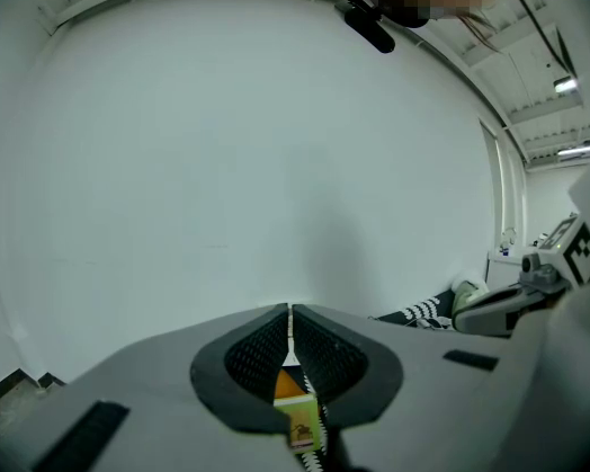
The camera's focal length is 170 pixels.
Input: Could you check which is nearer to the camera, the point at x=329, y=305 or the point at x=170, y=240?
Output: point at x=170, y=240
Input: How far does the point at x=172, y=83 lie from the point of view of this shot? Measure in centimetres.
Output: 42.6
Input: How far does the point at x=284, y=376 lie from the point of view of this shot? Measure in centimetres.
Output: 48.4
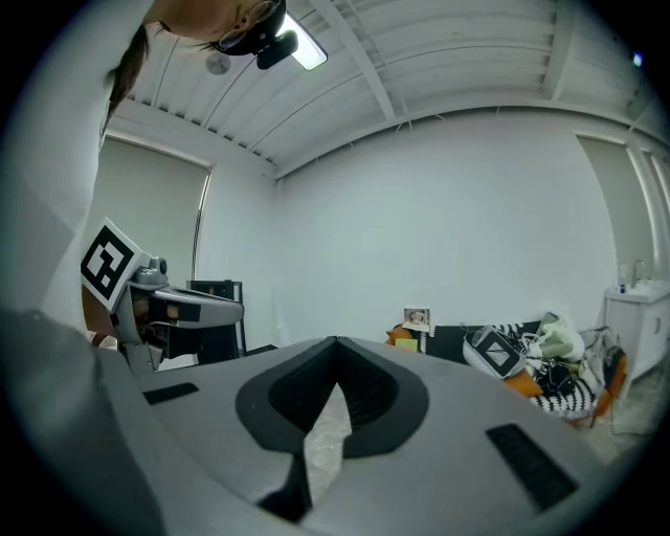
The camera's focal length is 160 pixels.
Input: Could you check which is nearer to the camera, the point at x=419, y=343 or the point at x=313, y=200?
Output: point at x=419, y=343
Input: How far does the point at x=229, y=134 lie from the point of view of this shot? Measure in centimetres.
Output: 154.7
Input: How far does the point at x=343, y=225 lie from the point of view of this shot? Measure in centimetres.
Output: 170.9
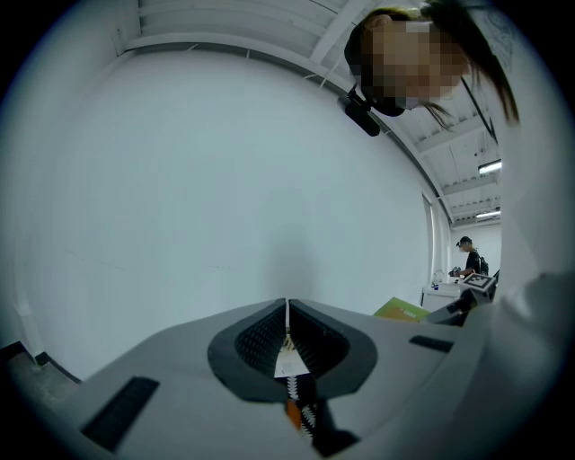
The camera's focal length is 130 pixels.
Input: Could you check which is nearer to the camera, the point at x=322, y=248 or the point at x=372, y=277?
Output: point at x=322, y=248
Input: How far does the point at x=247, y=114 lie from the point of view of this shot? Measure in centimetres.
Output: 57.3
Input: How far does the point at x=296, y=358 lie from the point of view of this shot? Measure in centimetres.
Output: 44.9
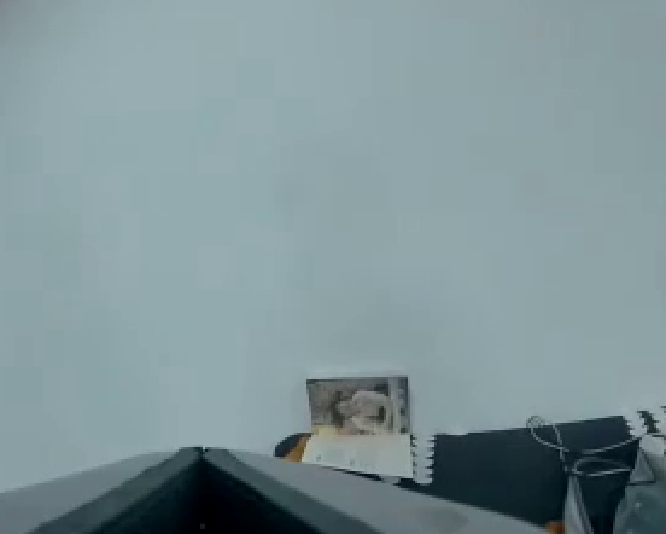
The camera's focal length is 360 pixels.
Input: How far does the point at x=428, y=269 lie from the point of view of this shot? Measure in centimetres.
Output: 76.9
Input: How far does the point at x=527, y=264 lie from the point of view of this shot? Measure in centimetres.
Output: 74.3
